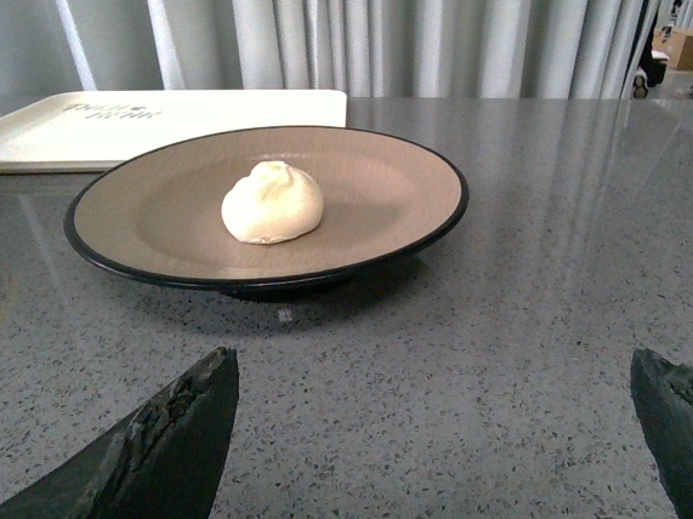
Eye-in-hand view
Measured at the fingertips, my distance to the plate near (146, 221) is twenty-three centimetres.
